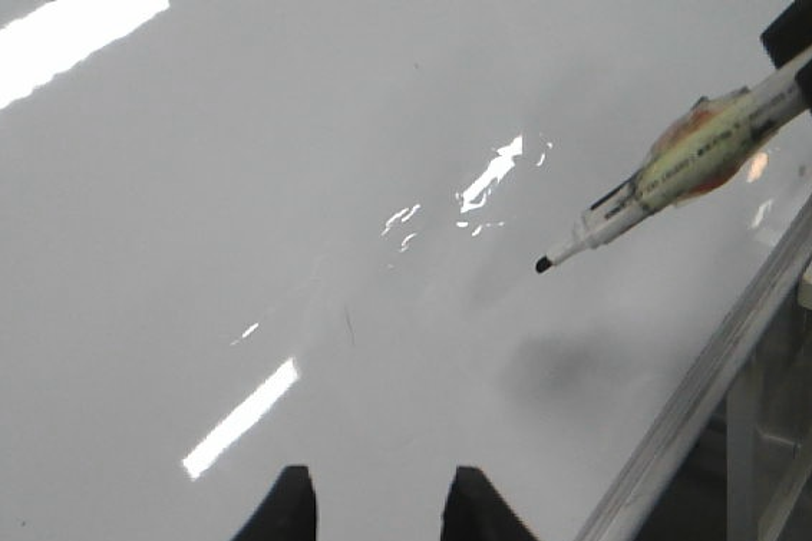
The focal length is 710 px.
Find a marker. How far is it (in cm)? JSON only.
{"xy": [705, 147], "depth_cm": 22.9}
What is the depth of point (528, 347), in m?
0.296
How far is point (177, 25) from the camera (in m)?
0.259
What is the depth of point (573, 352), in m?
0.304
